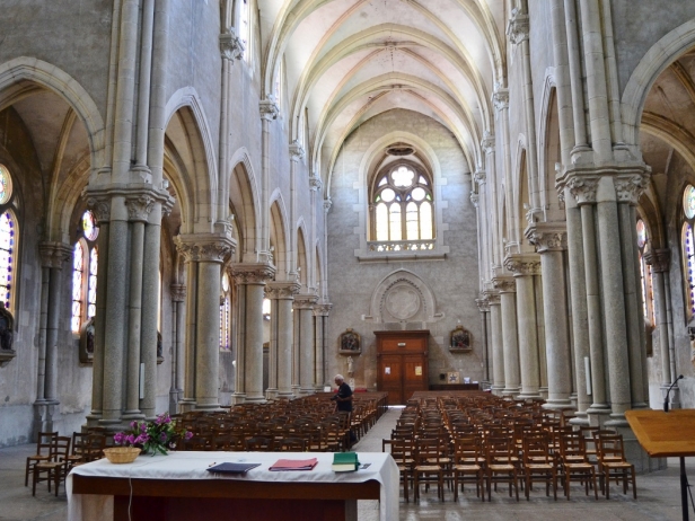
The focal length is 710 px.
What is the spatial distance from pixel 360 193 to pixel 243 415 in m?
26.0

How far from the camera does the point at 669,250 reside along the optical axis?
81.8ft

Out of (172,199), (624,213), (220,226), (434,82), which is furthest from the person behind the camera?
(434,82)

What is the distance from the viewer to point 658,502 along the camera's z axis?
9.47m

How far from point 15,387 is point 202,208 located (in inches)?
284

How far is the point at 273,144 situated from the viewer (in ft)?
87.5

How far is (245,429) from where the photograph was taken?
13213 millimetres

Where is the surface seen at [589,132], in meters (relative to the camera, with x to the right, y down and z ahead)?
(4.54, -2.40, 13.29)

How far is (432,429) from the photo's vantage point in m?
12.2

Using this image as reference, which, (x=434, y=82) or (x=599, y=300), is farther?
(x=434, y=82)

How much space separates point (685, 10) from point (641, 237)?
15.2 metres

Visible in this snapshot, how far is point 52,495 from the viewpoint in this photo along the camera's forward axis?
439 inches

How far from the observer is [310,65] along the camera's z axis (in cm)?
3120

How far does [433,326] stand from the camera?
39.5 meters

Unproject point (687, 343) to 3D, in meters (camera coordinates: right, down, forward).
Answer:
(11.44, 2.79, 23.73)

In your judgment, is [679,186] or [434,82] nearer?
[679,186]

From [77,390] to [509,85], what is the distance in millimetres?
17565

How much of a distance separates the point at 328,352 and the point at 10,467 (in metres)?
25.5

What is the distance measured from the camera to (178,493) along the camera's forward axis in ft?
20.4

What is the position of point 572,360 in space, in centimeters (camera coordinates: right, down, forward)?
(624, 277, 1964)

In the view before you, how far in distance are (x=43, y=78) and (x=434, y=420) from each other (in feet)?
35.5

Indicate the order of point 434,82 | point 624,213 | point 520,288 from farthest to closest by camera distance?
point 434,82 > point 520,288 > point 624,213

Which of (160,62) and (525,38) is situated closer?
(160,62)
